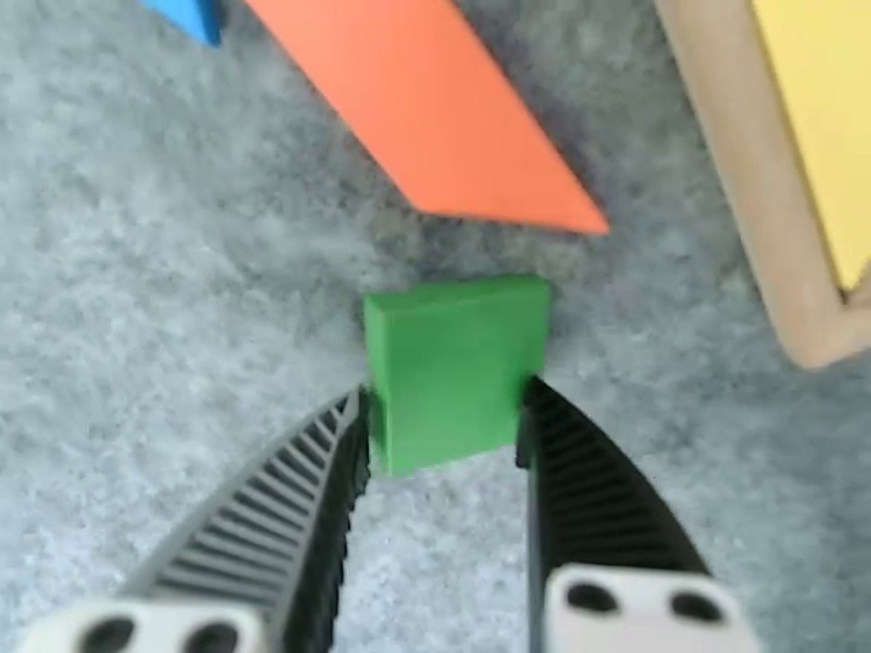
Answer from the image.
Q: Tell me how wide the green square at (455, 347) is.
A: I'd put it at 33 millimetres.
